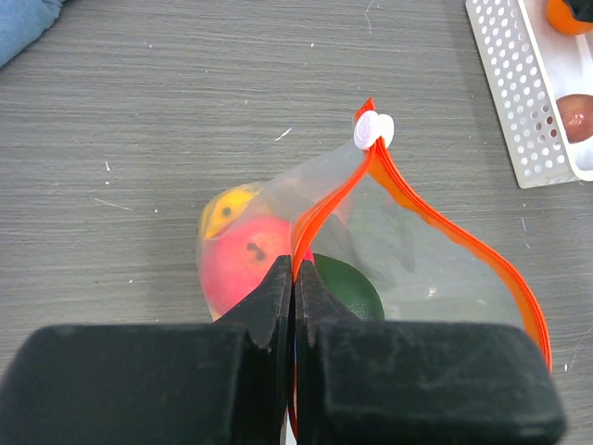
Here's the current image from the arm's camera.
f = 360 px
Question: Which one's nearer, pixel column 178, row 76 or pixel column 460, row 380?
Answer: Pixel column 460, row 380

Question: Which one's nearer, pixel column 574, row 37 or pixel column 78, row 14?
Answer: Pixel column 78, row 14

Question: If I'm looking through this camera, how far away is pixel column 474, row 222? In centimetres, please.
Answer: 43.0 centimetres

